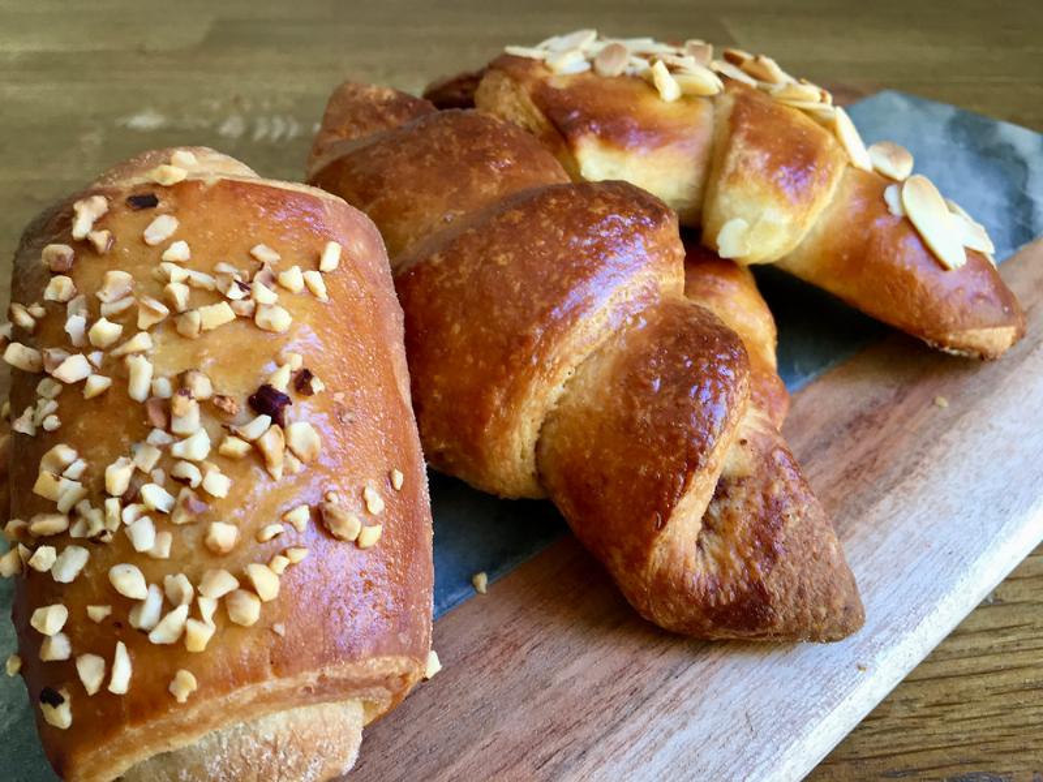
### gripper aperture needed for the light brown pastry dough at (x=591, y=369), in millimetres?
around 57 millimetres

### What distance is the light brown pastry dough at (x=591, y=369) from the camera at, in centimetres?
around 26.6 centimetres

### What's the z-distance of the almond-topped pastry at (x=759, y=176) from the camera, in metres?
around 0.304 metres

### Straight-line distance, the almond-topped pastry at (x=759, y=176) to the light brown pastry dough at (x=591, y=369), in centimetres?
around 6.6 centimetres

